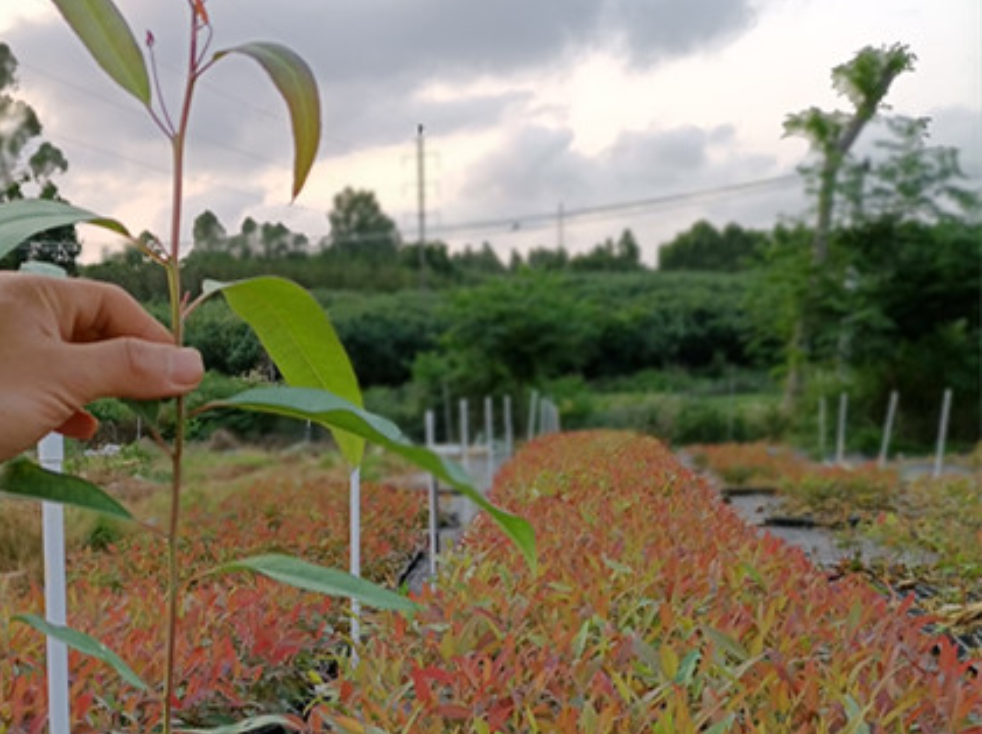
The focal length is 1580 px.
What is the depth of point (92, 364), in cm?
61.5
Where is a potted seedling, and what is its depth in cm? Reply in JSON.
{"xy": [302, 390], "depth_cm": 53.0}
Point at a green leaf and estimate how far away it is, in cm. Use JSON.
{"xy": [383, 441], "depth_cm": 52.3}
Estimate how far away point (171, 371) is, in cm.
60.9
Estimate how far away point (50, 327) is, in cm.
62.6
